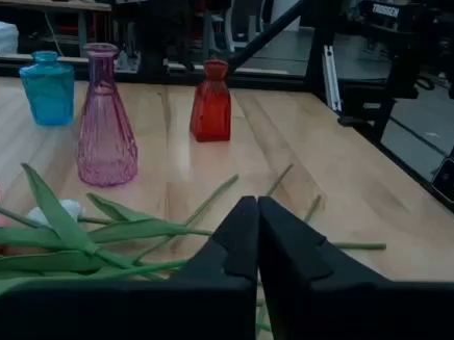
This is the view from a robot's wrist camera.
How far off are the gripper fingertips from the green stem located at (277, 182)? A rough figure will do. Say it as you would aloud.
three hundred fifteen millimetres

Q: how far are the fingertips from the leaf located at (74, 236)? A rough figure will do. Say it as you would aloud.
two hundred fourteen millimetres

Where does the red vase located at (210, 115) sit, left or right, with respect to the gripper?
left

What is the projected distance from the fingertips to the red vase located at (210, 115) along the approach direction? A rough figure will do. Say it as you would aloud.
three hundred seventy-eight millimetres

